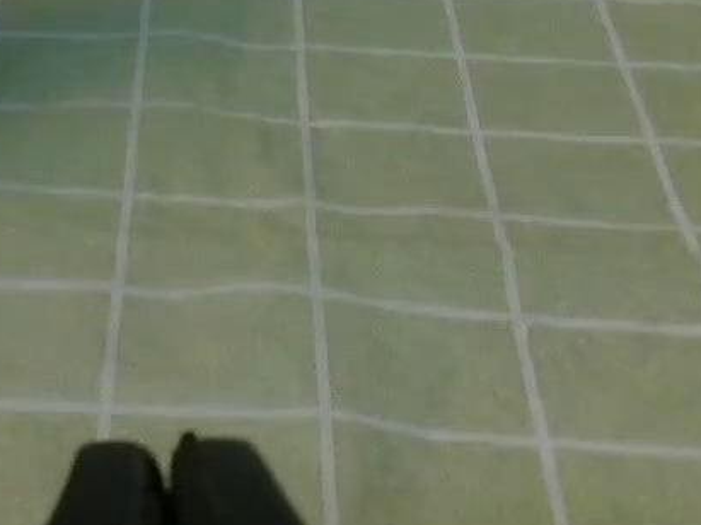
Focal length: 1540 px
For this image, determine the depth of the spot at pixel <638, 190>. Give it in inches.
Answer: 17.3 inches.
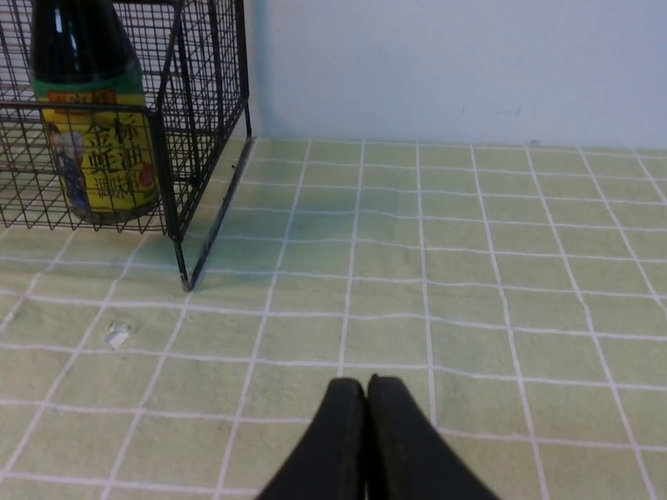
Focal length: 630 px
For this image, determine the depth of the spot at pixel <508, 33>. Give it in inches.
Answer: 20.8 inches.
